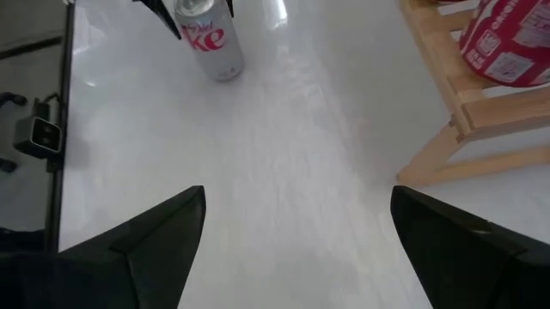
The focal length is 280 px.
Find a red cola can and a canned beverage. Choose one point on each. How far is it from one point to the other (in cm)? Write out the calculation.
Red cola can: at (504, 39), depth ≈ 15.9 cm
Canned beverage: at (203, 15), depth ≈ 32.1 cm
Offset in the image plane ≈ 23.3 cm
Depth offset = 32.1 − 15.9 = 16.2 cm
Distance = √(offset in the image plane² + depth offset²) = √(23.3² + 16.2²) = 28.4 cm
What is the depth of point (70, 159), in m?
0.416
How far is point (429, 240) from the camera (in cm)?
8.6
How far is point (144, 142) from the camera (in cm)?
41.0
